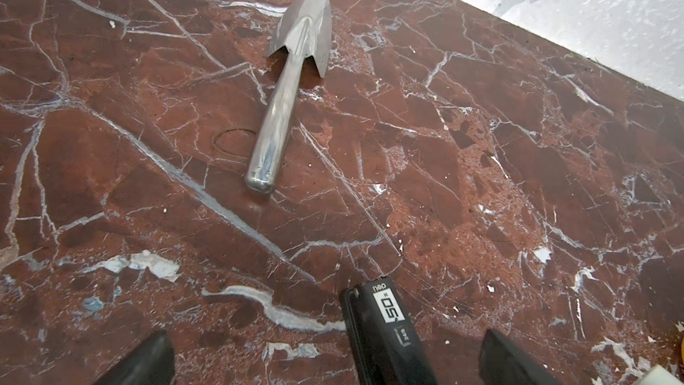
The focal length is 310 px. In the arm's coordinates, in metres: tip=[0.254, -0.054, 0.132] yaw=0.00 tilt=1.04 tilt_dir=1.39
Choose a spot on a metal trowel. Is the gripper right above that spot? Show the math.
Metal trowel: pixel (304, 27)
Spot straight below the gripper: (265, 363)
Gap right in the picture ≈ 0.009 m
Gap up in the picture ≈ 0.276 m
Picture right, in the arm's axes = (cos(yaw), sin(yaw)) = (cos(0.00), sin(0.00)) = (1.000, 0.000)
Picture up, in the arm's axes = (-sin(yaw), cos(yaw)) = (0.000, 1.000)
Move = gap right × picture right + gap up × picture up = 0.009 × (1.000, 0.000) + 0.276 × (0.000, 1.000) = (0.009, 0.276) m
Target = tip + move = (0.254, -0.054) + (0.009, 0.276) = (0.263, 0.222) m
Length of the move = √(0.009² + 0.276²) = 0.276 m
Lined up (within 0.02 m)? 0.276 ≥ 0.02, so no
